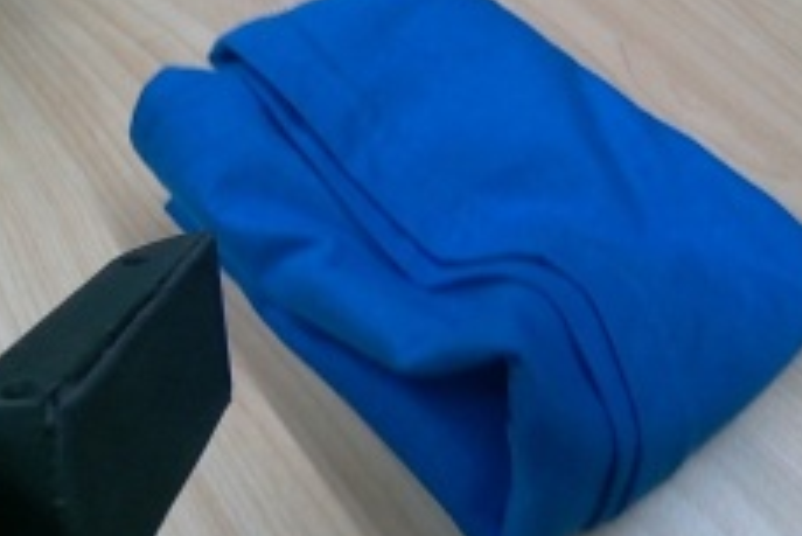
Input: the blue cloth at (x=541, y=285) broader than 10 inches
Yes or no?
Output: no
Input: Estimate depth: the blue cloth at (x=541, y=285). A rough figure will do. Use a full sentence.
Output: Looking through the camera, the blue cloth at (x=541, y=285) is about 16 centimetres away.
